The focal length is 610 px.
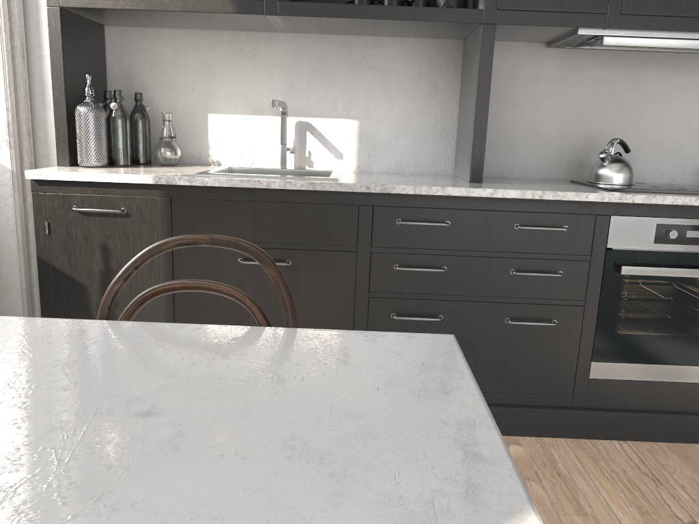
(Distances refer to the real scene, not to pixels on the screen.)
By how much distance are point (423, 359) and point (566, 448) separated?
1.57m

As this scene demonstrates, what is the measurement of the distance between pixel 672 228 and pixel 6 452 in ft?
7.17

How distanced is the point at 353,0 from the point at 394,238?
0.92 meters

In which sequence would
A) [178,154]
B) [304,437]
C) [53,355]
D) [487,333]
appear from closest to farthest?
1. [304,437]
2. [53,355]
3. [487,333]
4. [178,154]

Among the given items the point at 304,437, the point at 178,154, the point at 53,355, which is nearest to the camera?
the point at 304,437

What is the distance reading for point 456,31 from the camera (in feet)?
7.86

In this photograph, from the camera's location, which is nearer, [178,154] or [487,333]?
[487,333]

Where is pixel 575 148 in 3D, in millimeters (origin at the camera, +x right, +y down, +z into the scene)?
(1009, -532, 2708)

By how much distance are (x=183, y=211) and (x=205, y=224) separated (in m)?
0.09

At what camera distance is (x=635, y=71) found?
2631mm

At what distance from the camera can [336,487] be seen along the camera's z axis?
0.60 metres

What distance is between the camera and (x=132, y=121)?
2.57m

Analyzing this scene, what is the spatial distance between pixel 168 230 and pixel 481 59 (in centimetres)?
131

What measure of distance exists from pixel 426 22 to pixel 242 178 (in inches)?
35.1

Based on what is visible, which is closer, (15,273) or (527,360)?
(527,360)

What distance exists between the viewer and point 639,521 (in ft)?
6.05

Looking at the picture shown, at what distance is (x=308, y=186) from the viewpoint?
212 centimetres

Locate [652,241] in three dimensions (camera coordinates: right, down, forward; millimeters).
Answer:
(1091, -91, 2182)

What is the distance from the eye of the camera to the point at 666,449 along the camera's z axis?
7.50ft

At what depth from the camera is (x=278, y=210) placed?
85.5 inches

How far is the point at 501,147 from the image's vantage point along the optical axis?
2.71m

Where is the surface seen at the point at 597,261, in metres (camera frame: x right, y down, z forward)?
(0.90, -0.02, 2.20)

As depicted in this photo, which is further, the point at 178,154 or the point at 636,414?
the point at 178,154
